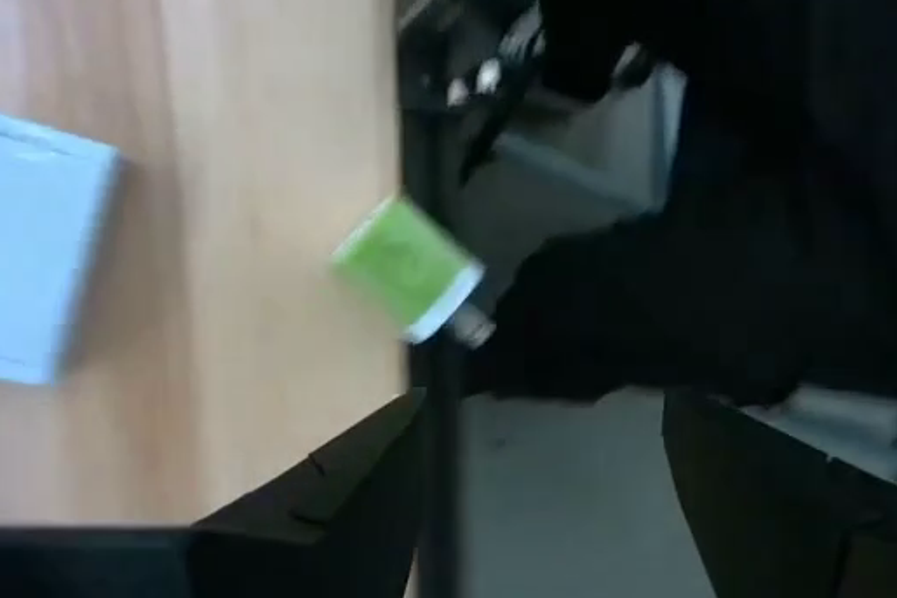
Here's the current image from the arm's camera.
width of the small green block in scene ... 36 mm.
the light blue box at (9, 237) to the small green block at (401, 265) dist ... 91 mm.
